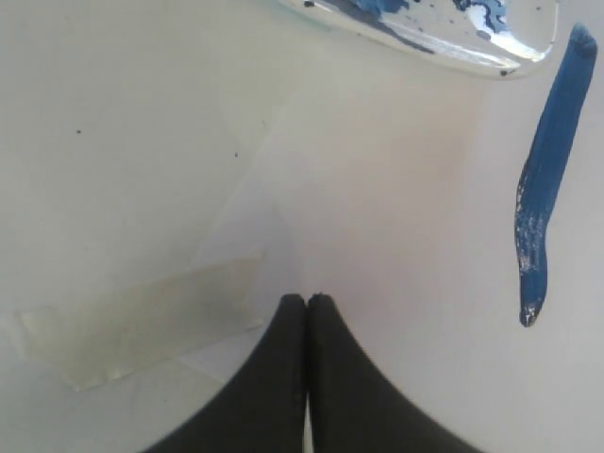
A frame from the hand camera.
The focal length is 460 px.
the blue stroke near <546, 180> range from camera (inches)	6.7
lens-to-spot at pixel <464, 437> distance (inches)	5.4
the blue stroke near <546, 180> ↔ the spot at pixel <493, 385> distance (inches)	3.0
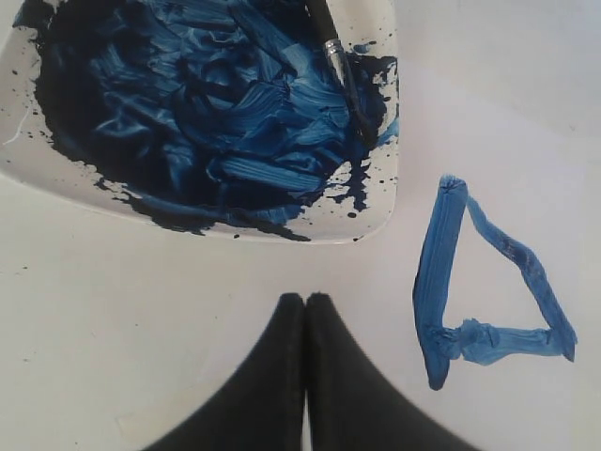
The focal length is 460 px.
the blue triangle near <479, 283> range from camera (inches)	11.8
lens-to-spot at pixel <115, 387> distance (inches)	8.8
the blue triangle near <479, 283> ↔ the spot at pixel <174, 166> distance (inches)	8.1
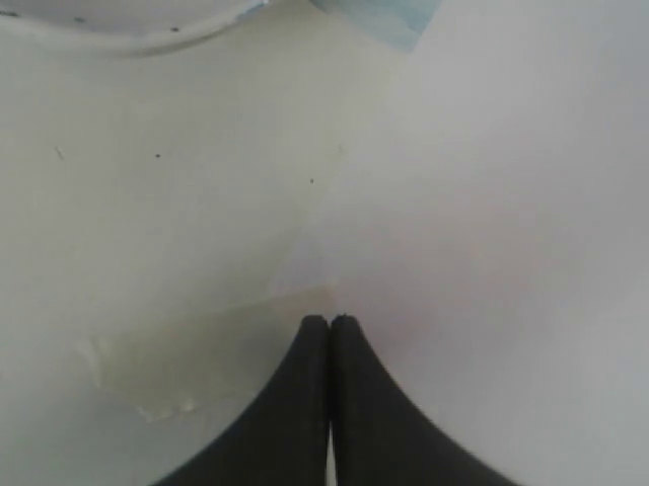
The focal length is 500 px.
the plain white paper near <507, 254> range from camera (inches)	5.6
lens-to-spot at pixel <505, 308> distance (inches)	5.5
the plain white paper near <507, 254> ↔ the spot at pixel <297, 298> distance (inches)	2.5
